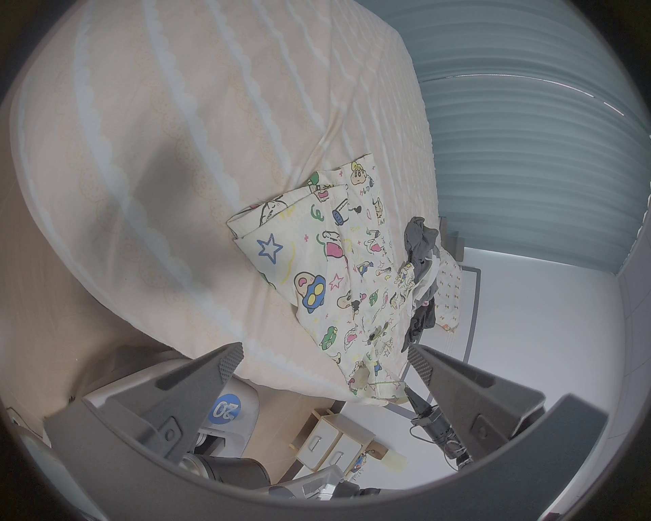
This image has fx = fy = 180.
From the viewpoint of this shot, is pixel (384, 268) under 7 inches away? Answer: no
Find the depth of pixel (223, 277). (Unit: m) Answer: 0.150 meters
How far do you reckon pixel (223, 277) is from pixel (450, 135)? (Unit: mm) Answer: 1642 millimeters
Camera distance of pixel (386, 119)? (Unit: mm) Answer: 372 millimeters
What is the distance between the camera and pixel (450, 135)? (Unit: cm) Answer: 97.5 centimeters
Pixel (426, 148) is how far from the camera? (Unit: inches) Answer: 30.5 inches
